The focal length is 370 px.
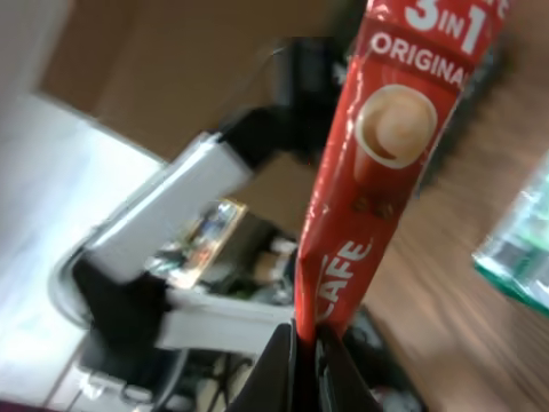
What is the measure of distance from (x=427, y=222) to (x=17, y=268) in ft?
9.35

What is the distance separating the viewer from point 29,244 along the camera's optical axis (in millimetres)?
2587

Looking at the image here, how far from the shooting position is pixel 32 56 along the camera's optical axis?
2215 mm

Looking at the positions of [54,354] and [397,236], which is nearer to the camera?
[397,236]

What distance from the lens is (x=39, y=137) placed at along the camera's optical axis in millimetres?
2357

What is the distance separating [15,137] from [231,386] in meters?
2.16

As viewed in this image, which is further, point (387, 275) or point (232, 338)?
point (387, 275)

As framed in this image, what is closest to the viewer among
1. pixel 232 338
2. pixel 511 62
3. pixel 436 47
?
pixel 436 47

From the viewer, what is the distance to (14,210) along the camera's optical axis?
2.49 meters

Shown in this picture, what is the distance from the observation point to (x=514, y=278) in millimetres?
443

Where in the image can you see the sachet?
(384, 150)

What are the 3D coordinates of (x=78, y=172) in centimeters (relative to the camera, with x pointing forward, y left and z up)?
(246.1, 123.9, 21.5)

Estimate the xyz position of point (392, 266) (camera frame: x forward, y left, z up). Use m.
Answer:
(0.672, -0.221, -0.112)

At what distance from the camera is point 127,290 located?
39.6cm

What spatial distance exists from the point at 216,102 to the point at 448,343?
74.3cm

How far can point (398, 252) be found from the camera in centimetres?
67.6

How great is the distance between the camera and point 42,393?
9.987 feet

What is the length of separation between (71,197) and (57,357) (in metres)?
1.33
